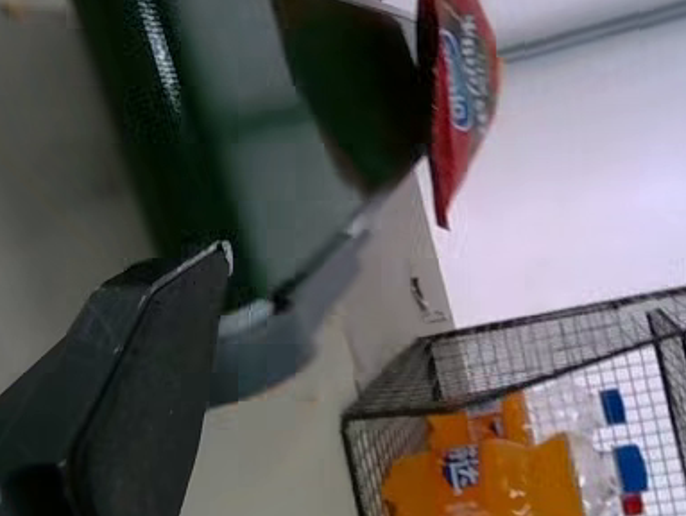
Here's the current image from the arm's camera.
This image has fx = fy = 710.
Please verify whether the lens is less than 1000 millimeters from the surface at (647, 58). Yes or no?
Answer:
Yes.
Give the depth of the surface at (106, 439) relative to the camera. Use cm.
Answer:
6.7 centimeters.
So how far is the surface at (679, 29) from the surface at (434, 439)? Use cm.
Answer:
61.0 centimeters.
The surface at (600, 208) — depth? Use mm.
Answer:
852 millimeters.
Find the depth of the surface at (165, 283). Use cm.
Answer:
8.6 centimeters.
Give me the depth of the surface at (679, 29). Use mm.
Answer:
778 millimeters.
